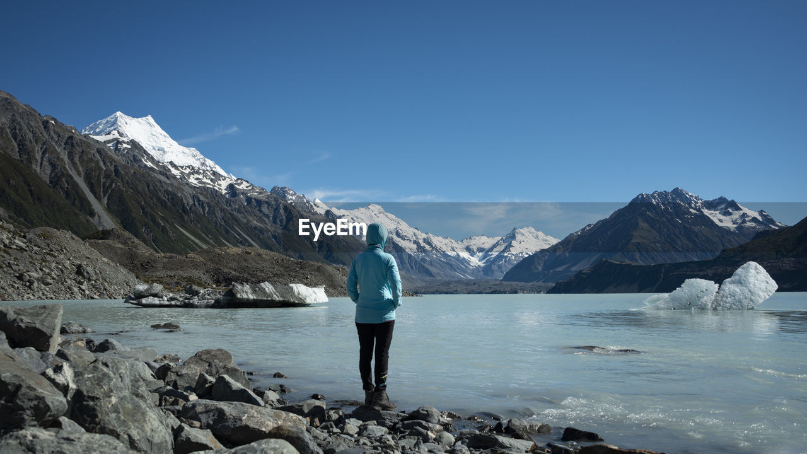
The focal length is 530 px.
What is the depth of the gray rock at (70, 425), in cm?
534.8
